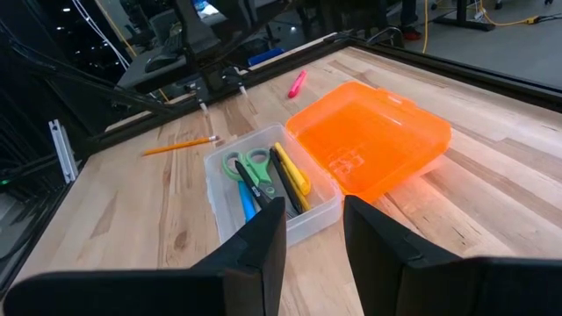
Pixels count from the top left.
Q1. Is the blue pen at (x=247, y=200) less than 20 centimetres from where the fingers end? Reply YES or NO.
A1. NO

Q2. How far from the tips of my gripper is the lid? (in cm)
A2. Around 30.5 centimetres

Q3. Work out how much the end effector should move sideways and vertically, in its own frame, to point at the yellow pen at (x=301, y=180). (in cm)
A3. Right 0.8 centimetres, then down 9.4 centimetres

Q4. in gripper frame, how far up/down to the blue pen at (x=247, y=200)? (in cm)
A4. Down 11.7 centimetres

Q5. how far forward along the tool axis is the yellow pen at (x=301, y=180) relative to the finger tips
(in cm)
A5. Around 22.3 centimetres

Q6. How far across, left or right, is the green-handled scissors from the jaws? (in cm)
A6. Left 5.2 centimetres

